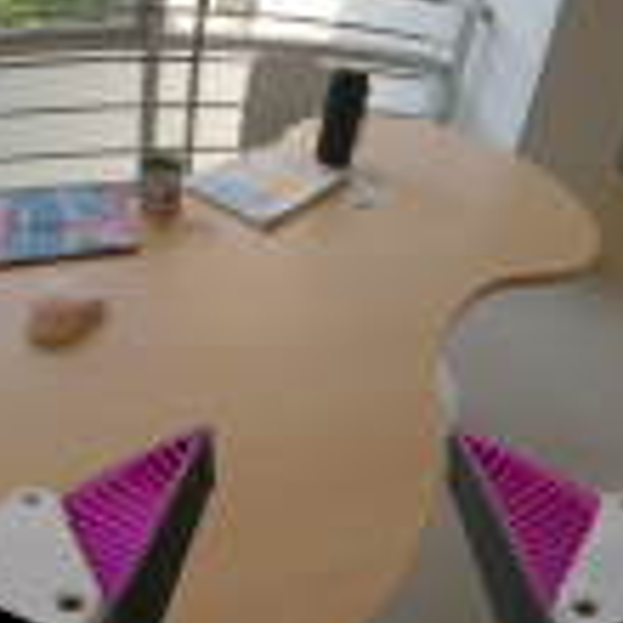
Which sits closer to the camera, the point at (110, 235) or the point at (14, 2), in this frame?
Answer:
Depth-wise, of the point at (110, 235) and the point at (14, 2), the nearer is the point at (110, 235).
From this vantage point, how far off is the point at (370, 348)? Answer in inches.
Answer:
The range from the camera to the point at (370, 348) is 24.1 inches.
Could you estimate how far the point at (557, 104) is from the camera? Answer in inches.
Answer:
The distance from the camera to the point at (557, 104) is 80.5 inches.
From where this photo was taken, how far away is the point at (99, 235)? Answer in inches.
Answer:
The scene depth at the point at (99, 235) is 27.1 inches.
